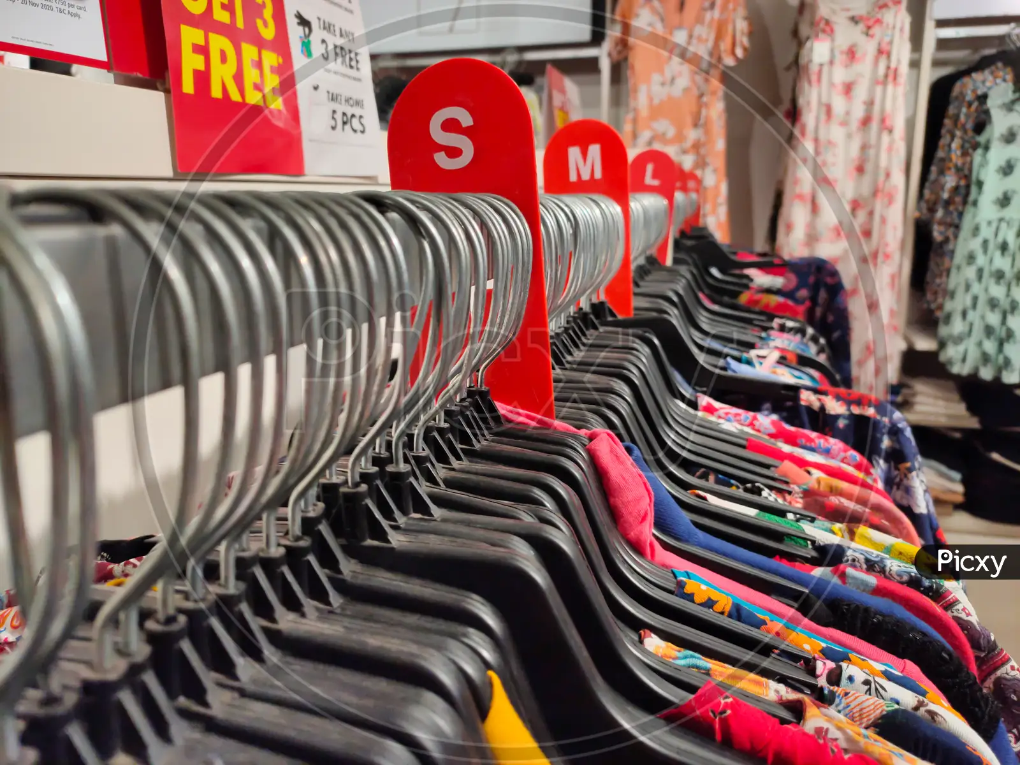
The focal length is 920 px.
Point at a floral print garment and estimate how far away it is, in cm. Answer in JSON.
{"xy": [790, 633], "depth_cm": 38.4}
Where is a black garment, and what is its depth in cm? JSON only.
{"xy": [925, 660], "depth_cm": 39.7}
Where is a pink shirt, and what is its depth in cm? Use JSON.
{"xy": [641, 535], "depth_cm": 38.5}
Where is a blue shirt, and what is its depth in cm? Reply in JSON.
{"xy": [755, 560], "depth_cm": 43.0}
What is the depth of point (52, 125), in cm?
37.5
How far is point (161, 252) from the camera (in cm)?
21.0
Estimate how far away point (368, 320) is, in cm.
26.3
